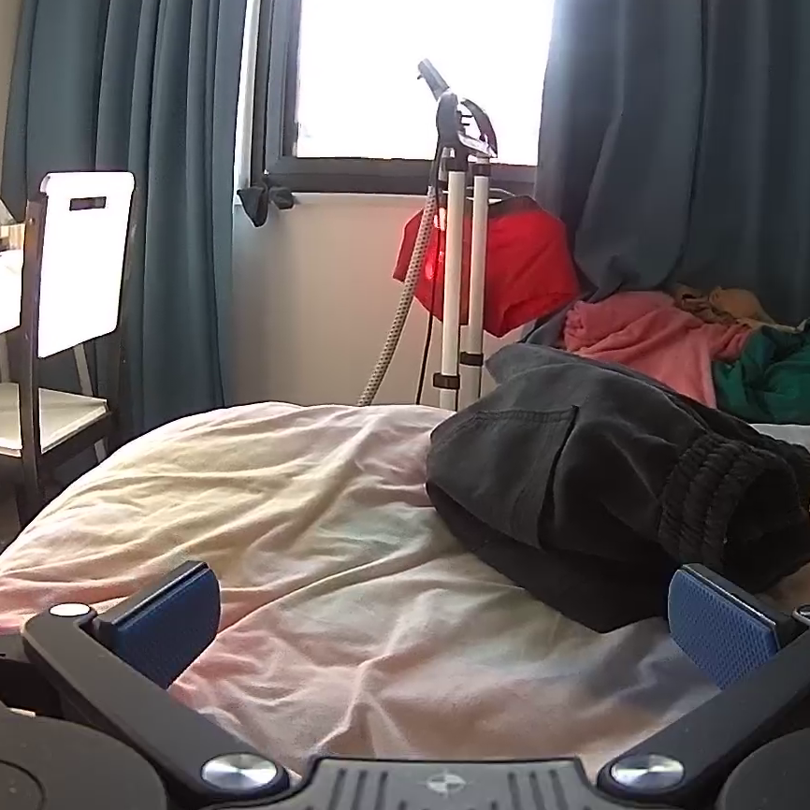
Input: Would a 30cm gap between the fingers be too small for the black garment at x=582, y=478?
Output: No
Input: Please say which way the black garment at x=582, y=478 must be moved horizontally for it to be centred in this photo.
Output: Left
